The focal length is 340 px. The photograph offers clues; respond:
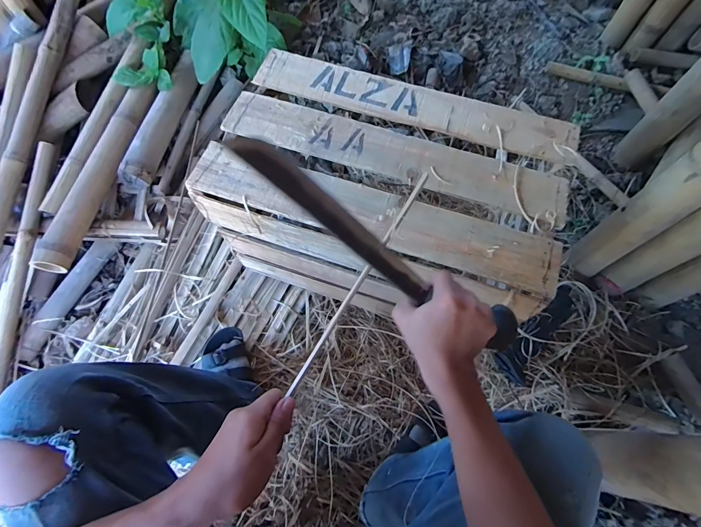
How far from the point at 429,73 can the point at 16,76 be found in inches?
46.41

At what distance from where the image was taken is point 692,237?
25.53 inches

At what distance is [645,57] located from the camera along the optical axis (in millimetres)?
1128

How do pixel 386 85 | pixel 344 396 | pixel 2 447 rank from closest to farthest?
pixel 2 447 < pixel 386 85 < pixel 344 396

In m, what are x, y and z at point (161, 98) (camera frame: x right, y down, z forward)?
(-0.517, -0.451, 0.941)

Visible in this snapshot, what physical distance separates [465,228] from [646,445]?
1.343 feet

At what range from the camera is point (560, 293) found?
84.4cm

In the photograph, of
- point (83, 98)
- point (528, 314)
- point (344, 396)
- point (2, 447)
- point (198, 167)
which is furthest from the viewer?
point (83, 98)

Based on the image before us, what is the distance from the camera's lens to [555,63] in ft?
3.79

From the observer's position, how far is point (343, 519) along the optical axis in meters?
0.69

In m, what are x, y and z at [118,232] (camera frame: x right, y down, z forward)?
(-0.583, -0.078, 0.861)

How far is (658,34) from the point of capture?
1.11 metres

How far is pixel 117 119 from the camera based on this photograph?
3.039 ft

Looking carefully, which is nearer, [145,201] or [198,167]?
[198,167]

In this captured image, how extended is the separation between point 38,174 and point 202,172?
2.039ft

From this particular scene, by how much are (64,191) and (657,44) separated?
1833 mm

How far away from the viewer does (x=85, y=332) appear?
0.81 metres

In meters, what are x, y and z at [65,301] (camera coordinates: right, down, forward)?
(-0.715, 0.096, 0.860)

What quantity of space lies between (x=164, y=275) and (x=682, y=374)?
1189 mm

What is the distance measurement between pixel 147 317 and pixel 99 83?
718mm

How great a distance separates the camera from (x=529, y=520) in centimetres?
30.8

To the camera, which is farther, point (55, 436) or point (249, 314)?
point (249, 314)

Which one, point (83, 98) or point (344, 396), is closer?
point (344, 396)
